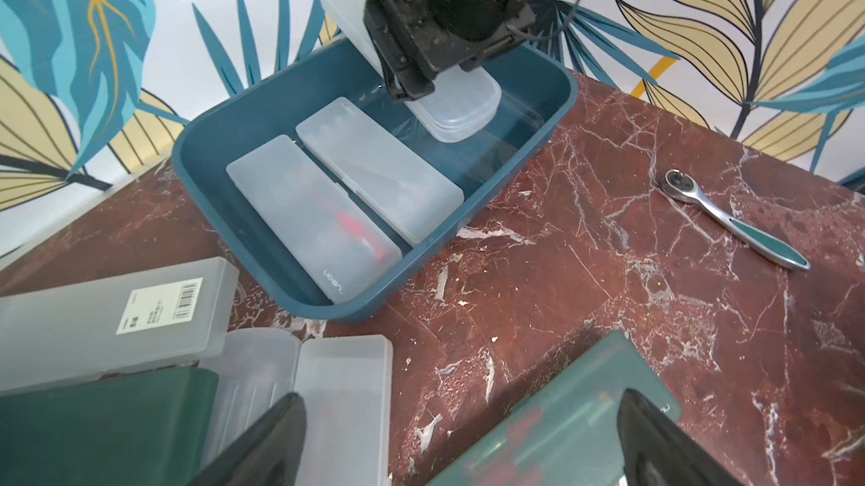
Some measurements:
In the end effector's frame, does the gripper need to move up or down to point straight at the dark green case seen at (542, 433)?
down

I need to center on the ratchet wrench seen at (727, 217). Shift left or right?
right

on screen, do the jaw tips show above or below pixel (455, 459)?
above

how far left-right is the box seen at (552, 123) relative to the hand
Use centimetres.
9.0 centimetres right

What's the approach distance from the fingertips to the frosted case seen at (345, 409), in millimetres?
96 millimetres

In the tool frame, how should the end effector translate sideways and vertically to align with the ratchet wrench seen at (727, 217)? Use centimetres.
28.4 centimetres right / 7.5 centimetres down

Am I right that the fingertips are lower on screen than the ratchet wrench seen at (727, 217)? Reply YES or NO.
YES

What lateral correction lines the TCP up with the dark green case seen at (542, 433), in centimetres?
5.8 centimetres right

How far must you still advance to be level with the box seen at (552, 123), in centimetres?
26.7 centimetres

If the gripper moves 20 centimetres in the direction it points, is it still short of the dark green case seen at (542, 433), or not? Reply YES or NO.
NO

